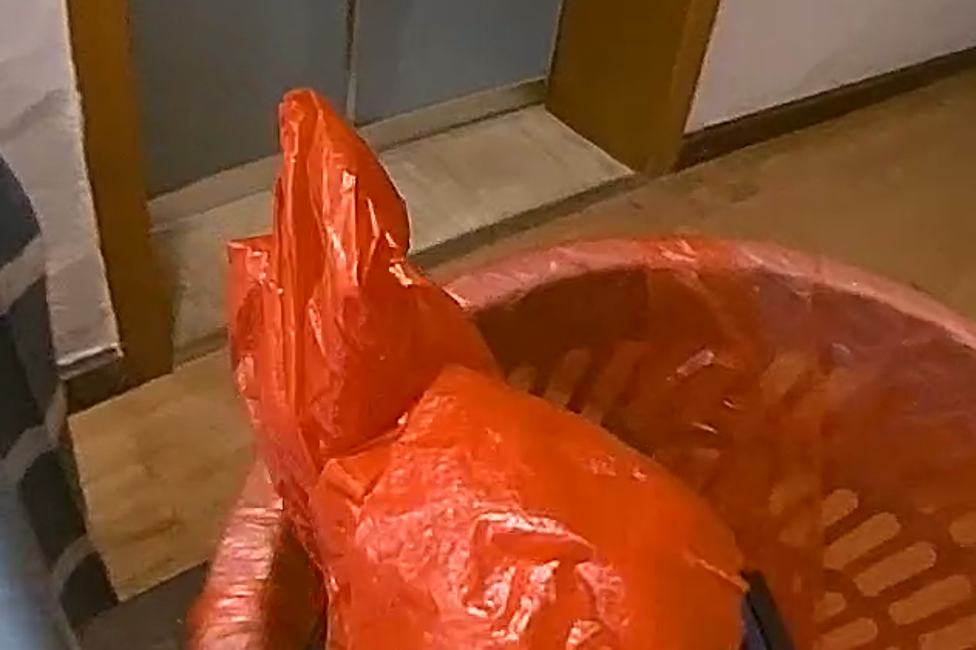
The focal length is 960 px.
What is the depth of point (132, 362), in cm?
114.2
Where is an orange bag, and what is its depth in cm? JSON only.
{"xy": [535, 602], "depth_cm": 9.0}
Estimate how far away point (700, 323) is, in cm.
30.4
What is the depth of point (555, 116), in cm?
182.1
